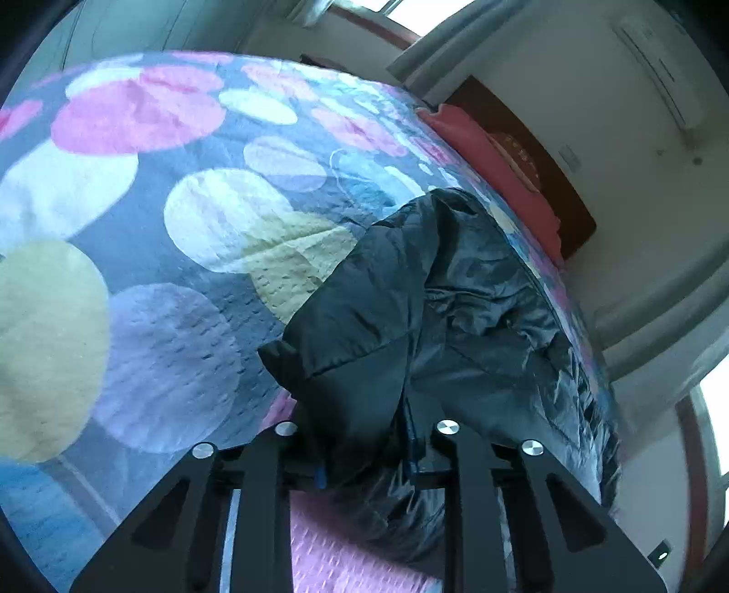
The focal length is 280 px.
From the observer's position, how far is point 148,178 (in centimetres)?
12.0

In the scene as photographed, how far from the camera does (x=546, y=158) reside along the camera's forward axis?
3.947ft

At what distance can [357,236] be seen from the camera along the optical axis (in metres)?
0.22

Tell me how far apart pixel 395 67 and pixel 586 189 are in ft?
4.44

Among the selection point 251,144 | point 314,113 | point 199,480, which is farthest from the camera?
point 314,113

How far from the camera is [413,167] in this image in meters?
0.44

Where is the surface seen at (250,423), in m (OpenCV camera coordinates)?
(-0.051, 0.051, 0.105)

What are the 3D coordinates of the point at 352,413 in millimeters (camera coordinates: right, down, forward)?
(-5, 37, 90)

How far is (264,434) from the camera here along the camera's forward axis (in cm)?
7.4

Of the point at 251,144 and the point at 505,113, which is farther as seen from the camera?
the point at 505,113

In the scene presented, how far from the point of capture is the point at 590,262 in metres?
1.24

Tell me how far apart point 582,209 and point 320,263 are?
1846mm

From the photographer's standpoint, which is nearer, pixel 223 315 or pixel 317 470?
pixel 317 470

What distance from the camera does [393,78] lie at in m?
1.20

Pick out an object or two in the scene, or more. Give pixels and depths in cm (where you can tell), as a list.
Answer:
- large black puffy jacket (456,292)
- air conditioner (656,69)
- spotted quilt (182,219): 12.8 cm
- red pillow (497,164): 103.0 cm

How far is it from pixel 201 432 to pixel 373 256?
11.8cm

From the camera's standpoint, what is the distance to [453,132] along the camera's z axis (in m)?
1.00
